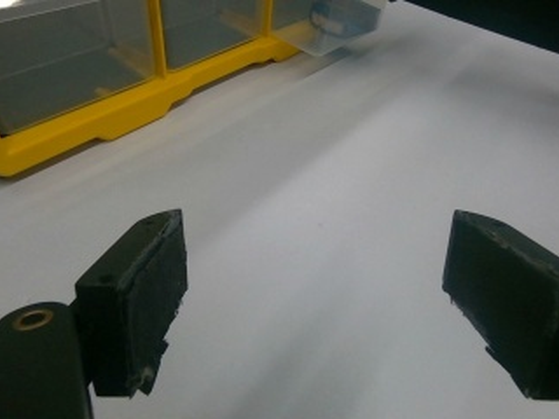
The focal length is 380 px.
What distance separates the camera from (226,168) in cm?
27.1

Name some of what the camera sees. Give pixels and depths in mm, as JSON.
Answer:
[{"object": "pulled-out drawer", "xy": [345, 21], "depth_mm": 339}]

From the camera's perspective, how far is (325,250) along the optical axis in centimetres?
23.2

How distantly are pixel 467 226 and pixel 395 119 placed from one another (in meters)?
0.265

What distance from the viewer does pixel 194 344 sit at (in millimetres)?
184

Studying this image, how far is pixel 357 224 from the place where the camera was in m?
0.249

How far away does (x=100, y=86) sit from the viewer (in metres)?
0.259

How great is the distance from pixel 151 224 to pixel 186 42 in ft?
0.827

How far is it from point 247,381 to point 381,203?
150 mm

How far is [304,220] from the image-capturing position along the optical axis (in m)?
0.246

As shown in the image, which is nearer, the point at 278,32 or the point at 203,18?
the point at 203,18

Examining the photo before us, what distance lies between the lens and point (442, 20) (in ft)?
1.723

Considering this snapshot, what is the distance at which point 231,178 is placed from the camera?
0.265m

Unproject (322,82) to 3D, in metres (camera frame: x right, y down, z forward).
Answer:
(0.042, -0.123, 0.367)

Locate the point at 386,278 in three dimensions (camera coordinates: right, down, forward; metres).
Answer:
(0.064, 0.041, 0.223)

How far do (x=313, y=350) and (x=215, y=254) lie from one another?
3.04 inches

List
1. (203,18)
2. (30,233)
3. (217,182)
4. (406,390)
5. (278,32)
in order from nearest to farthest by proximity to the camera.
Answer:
(406,390)
(30,233)
(217,182)
(203,18)
(278,32)

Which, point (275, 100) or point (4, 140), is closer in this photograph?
point (4, 140)
